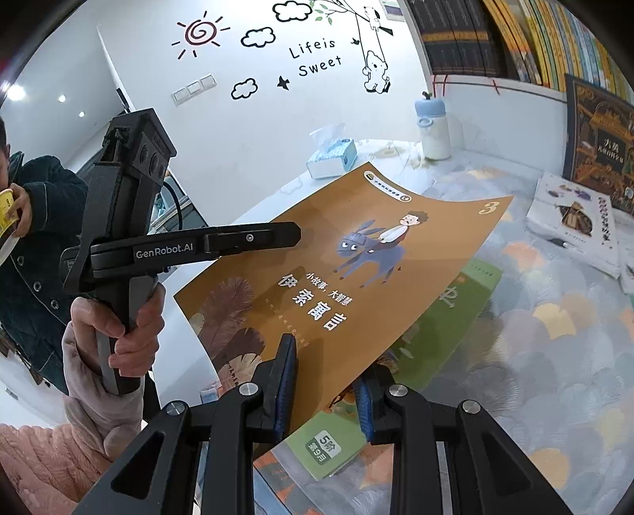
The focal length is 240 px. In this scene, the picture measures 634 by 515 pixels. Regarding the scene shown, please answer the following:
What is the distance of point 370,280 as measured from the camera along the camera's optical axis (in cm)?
14.7

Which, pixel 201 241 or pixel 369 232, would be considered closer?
pixel 201 241

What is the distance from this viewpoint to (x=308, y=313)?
0.15m

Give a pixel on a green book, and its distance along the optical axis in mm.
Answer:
(443, 329), 167 mm

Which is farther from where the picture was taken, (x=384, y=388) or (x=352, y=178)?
(x=352, y=178)

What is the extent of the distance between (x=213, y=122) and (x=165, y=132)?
1309mm

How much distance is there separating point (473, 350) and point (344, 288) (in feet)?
0.45

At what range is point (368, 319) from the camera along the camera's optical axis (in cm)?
12.3

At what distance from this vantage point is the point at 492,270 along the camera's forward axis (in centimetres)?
17.9

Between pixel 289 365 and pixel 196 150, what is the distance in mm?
1438

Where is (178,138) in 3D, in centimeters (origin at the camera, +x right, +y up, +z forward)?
(-77.6, 78.4, 100.6)

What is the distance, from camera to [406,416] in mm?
64

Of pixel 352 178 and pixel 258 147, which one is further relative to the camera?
pixel 258 147

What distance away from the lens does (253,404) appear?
7.4 cm

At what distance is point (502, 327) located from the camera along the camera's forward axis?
0.18 m

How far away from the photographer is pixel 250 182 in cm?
138.3

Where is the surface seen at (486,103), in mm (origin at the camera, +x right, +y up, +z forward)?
(349, 371, 315)

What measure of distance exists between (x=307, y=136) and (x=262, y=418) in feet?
5.60
